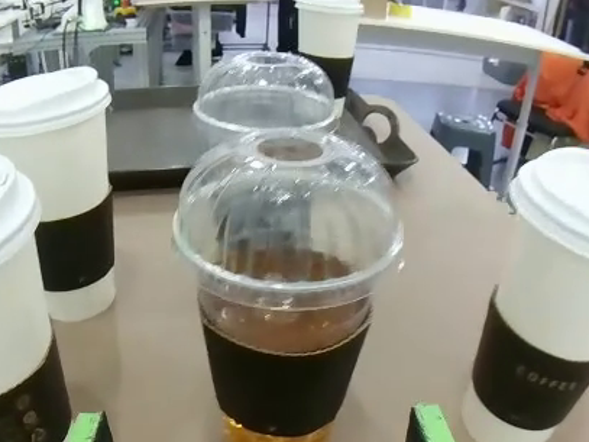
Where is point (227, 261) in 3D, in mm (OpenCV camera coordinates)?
(-22, 13, 174)

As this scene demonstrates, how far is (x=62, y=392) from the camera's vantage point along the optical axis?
229 millimetres

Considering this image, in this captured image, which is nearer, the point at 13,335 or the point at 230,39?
the point at 13,335

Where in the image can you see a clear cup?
(287, 334)

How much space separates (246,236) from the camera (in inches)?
6.80

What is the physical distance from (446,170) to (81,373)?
0.477 meters

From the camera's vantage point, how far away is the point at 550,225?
205 mm

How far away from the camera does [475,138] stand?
2.237 m

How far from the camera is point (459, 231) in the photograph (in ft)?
1.636

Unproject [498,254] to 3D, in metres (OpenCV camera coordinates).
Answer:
(0.193, 0.028, 0.470)

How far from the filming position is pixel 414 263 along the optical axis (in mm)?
446

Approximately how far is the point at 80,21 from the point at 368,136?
1807 mm

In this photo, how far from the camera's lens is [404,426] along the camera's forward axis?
0.294m

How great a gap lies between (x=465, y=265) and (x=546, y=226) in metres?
0.249

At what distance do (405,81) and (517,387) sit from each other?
14.297 feet

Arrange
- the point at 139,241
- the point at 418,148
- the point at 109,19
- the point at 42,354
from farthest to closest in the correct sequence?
the point at 109,19, the point at 418,148, the point at 139,241, the point at 42,354

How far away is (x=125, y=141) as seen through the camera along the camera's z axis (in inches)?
24.57

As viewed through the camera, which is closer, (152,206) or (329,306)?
(329,306)
